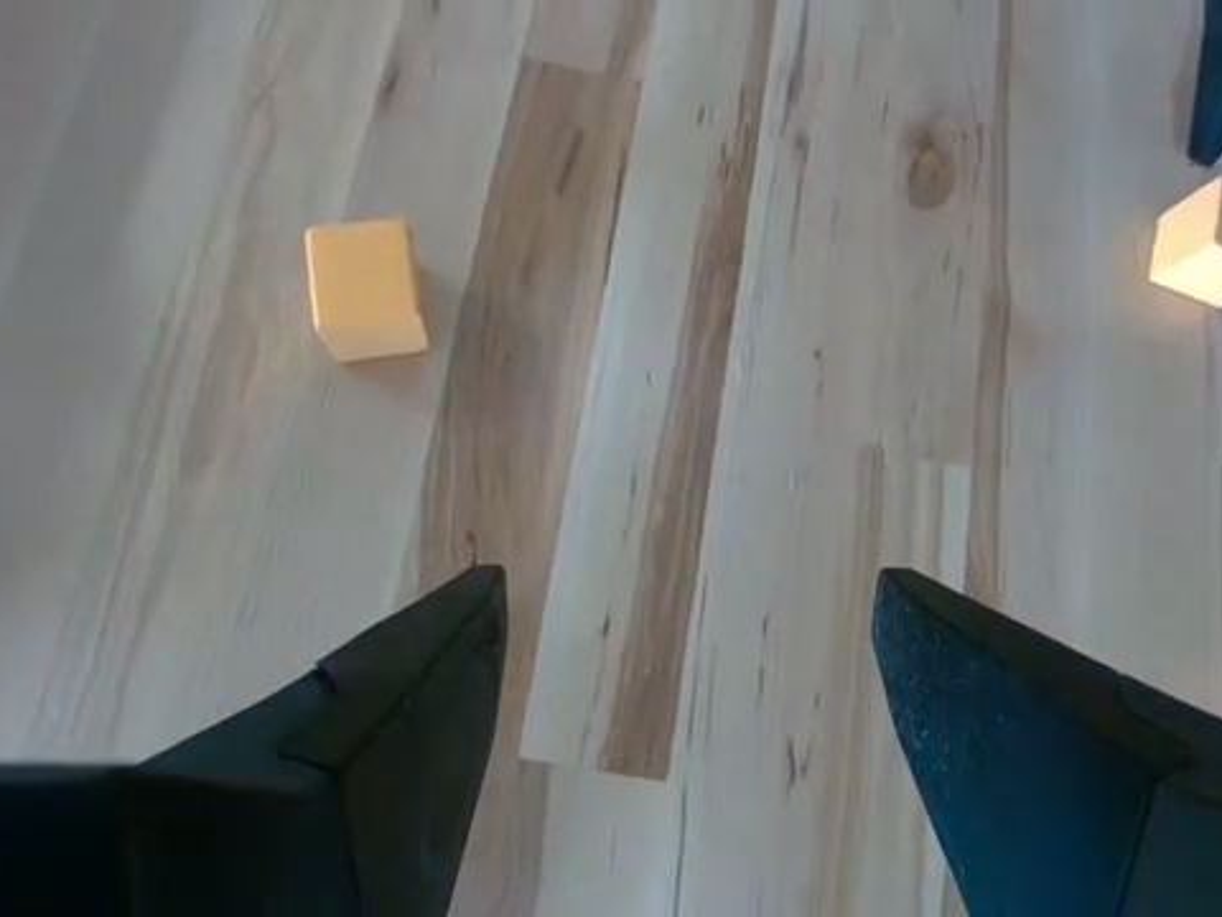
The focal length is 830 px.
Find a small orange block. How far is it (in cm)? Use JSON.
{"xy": [360, 253], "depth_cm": 23.1}
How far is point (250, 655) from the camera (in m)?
0.23
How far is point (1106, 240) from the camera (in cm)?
29.8
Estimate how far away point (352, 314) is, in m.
0.23
